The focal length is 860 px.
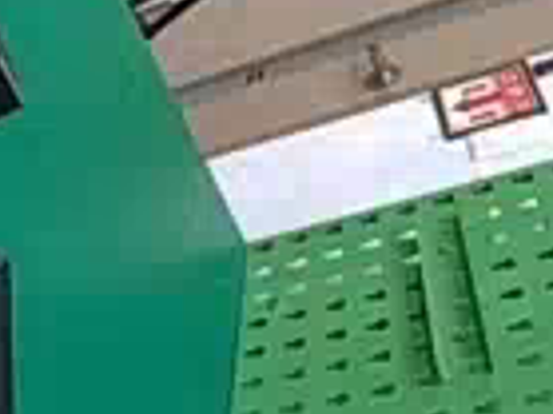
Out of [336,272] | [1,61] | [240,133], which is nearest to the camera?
[1,61]

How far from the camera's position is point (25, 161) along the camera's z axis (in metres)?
0.690

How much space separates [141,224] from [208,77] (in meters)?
1.177

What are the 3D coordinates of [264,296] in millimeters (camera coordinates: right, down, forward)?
(-18, 114, 1100)

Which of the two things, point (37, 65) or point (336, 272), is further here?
point (336, 272)

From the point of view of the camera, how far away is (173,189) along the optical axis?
1.003 metres

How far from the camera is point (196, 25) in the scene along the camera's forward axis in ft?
7.504

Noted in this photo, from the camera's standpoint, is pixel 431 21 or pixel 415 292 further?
pixel 431 21

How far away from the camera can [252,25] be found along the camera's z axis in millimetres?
2154

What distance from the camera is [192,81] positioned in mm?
2020

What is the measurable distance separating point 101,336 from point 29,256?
0.364 ft

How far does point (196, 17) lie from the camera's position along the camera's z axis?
2323mm

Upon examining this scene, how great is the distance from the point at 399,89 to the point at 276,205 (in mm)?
365

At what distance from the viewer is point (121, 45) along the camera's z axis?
3.257ft

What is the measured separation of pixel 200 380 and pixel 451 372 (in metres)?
0.258

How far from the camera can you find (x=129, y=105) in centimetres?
95.2

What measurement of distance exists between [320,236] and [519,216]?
0.258m

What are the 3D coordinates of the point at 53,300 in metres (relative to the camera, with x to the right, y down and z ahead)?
(-0.176, 0.074, 0.665)

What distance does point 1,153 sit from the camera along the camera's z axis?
65.4cm

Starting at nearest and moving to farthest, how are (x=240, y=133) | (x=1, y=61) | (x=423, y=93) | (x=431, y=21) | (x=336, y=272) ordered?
(x=1, y=61) < (x=336, y=272) < (x=423, y=93) < (x=240, y=133) < (x=431, y=21)

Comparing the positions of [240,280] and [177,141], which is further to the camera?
[240,280]

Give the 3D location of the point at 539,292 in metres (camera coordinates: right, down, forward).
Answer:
(0.276, 0.091, 0.942)

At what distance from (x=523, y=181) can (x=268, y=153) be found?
0.605m
